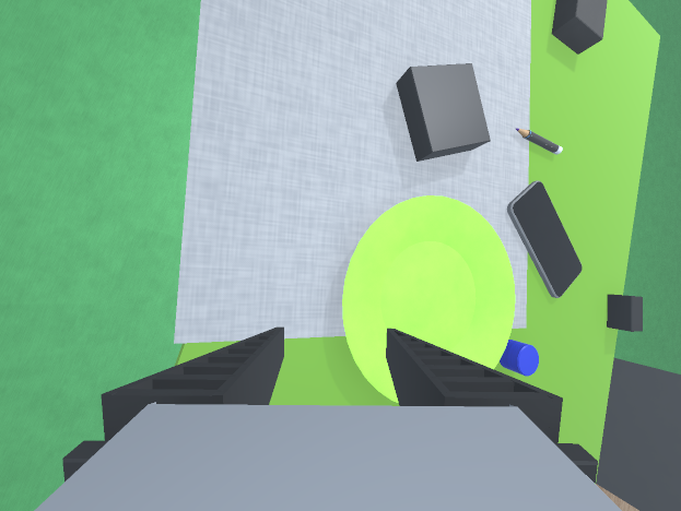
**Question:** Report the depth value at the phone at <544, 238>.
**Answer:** approximately 37.2 cm

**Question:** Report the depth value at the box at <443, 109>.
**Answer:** approximately 29.1 cm

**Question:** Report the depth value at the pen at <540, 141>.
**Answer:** approximately 37.3 cm

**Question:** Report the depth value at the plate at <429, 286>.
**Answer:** approximately 30.6 cm

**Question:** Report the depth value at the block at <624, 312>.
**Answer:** approximately 41.2 cm

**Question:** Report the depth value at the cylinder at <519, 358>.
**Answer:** approximately 32.1 cm

